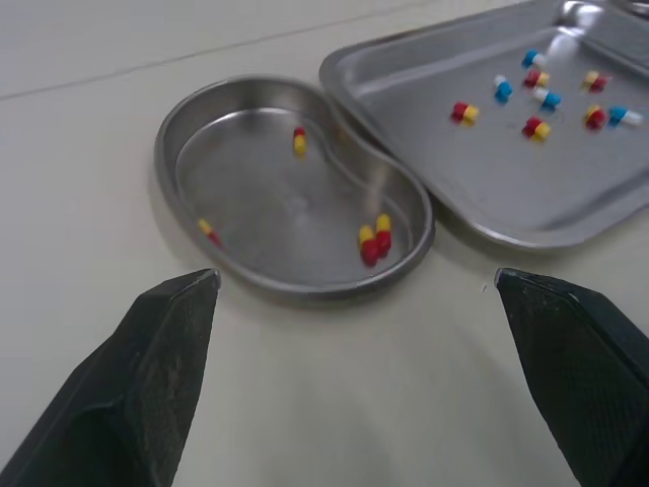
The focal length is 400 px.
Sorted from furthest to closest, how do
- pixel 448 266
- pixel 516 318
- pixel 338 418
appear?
pixel 448 266
pixel 338 418
pixel 516 318

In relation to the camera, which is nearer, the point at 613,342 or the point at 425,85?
the point at 613,342

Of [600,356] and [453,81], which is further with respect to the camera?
[453,81]

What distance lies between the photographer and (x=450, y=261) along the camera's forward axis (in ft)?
0.657

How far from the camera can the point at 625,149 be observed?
0.270 m

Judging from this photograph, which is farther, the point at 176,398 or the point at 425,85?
the point at 425,85

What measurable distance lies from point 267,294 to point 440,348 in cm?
7.8

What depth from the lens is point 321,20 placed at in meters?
0.348

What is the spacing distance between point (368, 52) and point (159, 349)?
27.0 centimetres

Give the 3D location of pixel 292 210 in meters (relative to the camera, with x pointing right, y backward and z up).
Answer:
(-0.018, -0.214, 0.017)

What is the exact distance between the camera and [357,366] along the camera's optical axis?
0.523ft

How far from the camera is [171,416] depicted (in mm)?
70

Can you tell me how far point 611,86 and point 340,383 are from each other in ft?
1.112

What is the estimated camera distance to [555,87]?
1.036ft

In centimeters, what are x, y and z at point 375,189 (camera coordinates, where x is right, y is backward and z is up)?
(2.7, -22.1, 3.0)

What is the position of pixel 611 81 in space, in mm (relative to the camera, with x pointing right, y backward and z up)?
(239, -331, 135)

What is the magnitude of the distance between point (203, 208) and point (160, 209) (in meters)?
0.021

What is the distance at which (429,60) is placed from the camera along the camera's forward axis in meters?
0.312

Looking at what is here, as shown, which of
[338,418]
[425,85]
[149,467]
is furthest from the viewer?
[425,85]

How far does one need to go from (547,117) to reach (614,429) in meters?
0.281

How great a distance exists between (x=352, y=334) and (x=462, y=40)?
0.907ft

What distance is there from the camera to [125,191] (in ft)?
0.681

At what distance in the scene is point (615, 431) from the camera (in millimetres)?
62
